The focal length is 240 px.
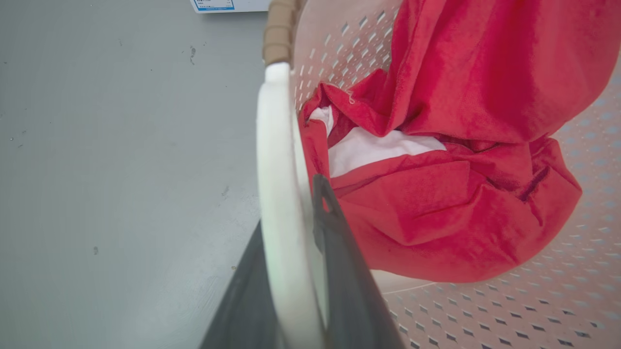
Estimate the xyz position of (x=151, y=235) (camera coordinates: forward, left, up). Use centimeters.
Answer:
(43.5, 29.2, -12.8)

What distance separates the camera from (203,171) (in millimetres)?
462

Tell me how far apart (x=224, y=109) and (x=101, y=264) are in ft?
1.211

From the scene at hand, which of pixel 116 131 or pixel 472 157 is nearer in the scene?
pixel 472 157

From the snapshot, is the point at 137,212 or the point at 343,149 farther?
the point at 137,212

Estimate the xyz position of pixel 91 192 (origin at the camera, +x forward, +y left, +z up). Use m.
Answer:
(0.442, 0.417, -0.049)

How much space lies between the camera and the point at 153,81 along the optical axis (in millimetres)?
485

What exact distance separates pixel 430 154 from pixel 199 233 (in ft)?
1.350

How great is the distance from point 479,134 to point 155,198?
0.510 metres

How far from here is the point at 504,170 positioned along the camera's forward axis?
8.34 inches

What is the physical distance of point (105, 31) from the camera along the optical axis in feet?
1.619

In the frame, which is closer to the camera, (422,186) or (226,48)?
(422,186)

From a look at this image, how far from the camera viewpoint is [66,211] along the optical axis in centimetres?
43.2

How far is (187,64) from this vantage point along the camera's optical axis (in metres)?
0.495

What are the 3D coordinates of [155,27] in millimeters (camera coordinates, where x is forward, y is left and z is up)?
(502, 332, 302)

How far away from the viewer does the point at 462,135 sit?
20.4 centimetres

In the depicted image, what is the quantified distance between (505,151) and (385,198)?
0.411 ft

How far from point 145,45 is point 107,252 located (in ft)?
1.391

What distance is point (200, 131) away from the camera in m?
0.477

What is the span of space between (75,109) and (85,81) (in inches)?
2.47

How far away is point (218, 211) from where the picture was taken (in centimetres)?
45.1
